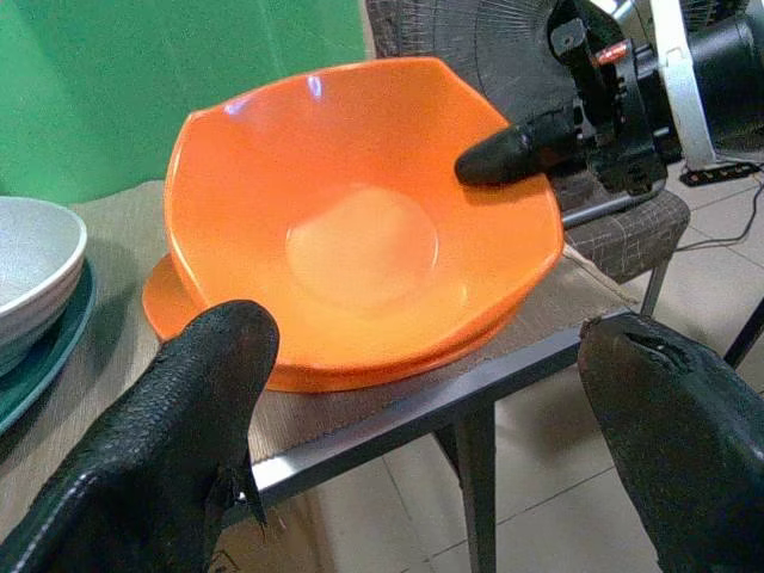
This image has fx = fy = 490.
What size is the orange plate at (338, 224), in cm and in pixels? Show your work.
Actual size ≈ 18.2 cm
Edges: (170, 252), (551, 189)
Size in pixels = √((551 - 170)² + (252 - 189)²) = 386 px
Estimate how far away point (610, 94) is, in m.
0.200
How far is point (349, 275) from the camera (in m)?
0.279
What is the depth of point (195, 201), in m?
0.244
